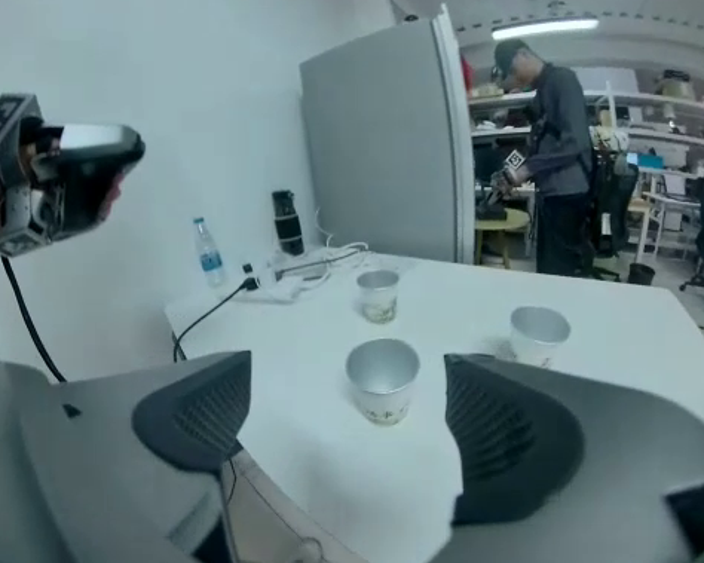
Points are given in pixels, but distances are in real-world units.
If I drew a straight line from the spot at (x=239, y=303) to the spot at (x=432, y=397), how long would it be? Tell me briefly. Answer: Best guess: 48.2 cm.
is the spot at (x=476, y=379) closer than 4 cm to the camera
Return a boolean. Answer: False
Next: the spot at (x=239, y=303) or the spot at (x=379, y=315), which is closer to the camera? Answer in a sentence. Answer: The spot at (x=379, y=315) is the nearer one.
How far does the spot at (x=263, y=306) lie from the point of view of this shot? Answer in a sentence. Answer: The spot at (x=263, y=306) sits about 52.2 cm away.
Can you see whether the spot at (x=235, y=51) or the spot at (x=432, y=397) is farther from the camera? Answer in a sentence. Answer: That would be the spot at (x=235, y=51).
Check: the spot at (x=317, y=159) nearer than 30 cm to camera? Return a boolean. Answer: False
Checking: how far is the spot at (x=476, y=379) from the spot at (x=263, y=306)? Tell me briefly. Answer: Looks like 51.9 cm.
